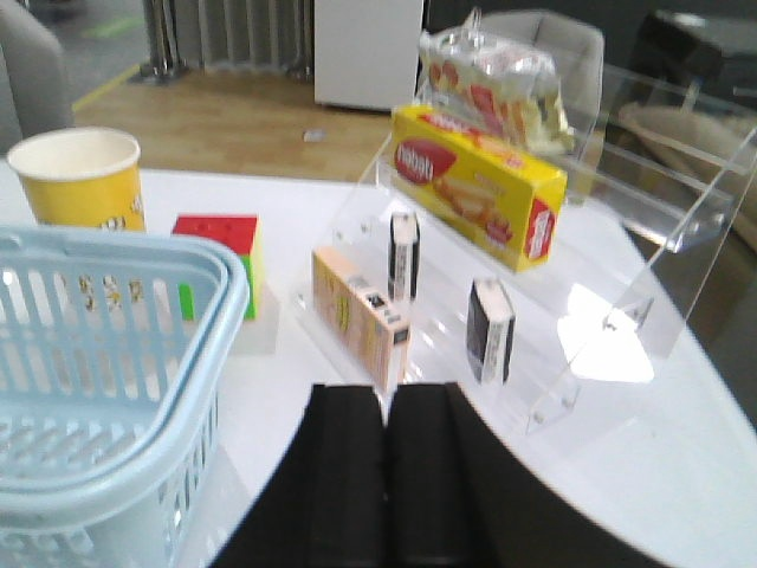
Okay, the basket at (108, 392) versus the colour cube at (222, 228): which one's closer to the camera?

basket

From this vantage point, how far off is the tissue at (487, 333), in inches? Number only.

17.6

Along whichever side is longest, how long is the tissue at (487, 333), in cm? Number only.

8.6

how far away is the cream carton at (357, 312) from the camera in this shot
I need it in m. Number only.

0.566

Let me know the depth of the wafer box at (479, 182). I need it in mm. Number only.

497

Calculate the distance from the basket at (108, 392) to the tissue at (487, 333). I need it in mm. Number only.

330

